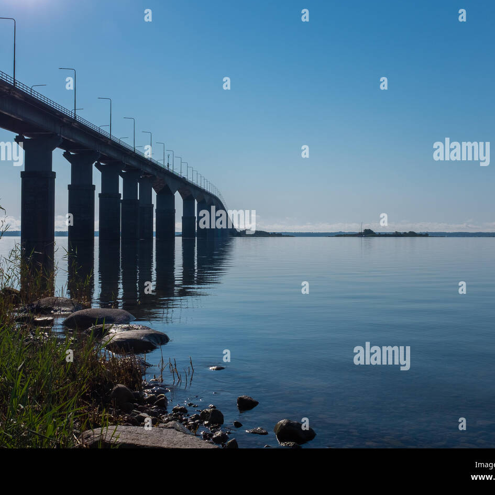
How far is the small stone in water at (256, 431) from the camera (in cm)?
665.2
